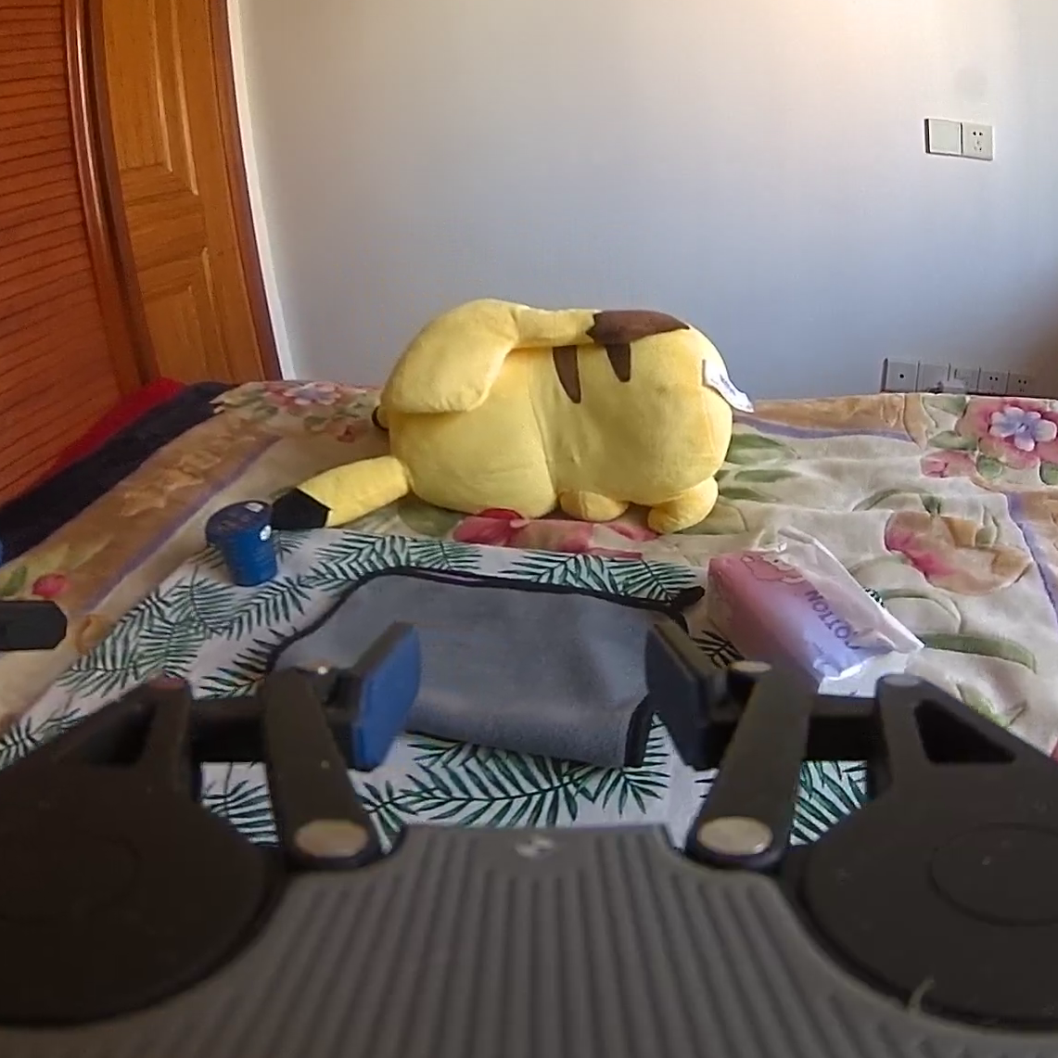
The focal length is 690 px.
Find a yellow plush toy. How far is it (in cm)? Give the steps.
Location: (525, 409)
Opposite edges: (509, 509), (511, 304)
Span in pixels = sqrt((511 - 509)^2 + (509 - 304)^2) = 205 px
Actual span: about 22.1 cm
Depth = focal length * actual span / span in pixels = 690 * 22.1 / 205 = 74.4 cm
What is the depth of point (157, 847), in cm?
4.9
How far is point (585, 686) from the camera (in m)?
0.46
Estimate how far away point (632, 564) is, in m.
0.62
